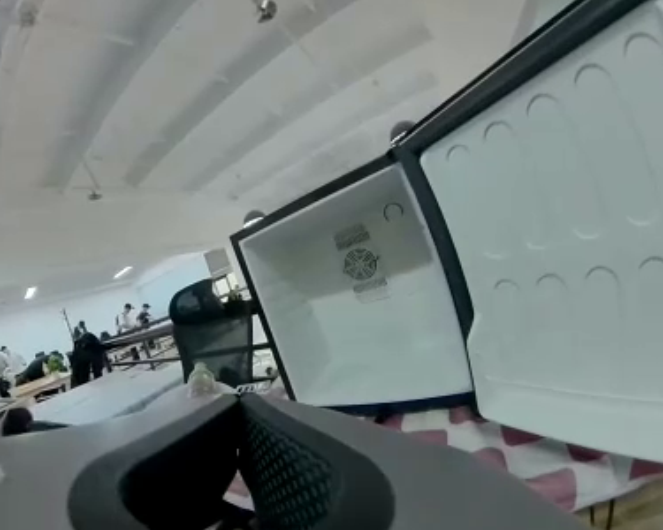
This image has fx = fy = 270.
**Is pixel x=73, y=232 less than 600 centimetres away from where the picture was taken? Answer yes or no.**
Yes.

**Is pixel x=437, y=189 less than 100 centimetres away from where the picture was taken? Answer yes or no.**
Yes.

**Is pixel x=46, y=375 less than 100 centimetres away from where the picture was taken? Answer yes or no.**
No.

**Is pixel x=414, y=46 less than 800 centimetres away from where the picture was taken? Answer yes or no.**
Yes.

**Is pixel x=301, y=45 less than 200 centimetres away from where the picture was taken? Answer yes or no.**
No.

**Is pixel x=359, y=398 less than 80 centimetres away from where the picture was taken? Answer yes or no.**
Yes.

